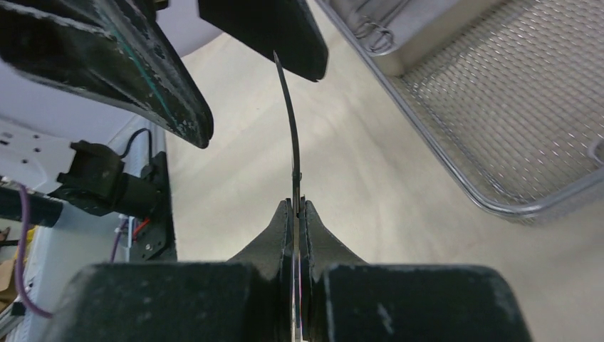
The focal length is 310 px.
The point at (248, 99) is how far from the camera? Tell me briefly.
It's about 18.5 in away.
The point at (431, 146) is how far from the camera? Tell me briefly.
It's about 8.1 in away.
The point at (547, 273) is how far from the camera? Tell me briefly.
It's about 7.7 in away.
